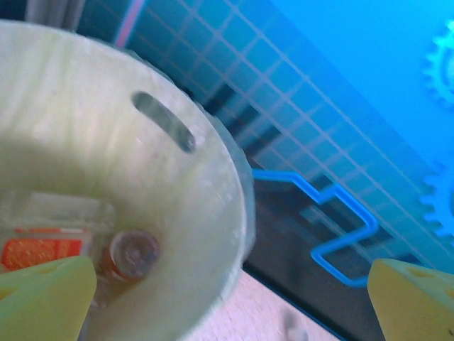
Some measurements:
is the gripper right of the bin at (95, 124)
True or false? true
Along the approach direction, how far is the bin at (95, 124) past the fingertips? roughly 23.9 cm
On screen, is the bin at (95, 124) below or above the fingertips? above
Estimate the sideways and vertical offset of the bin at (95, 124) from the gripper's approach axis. left 15.9 cm and down 2.6 cm
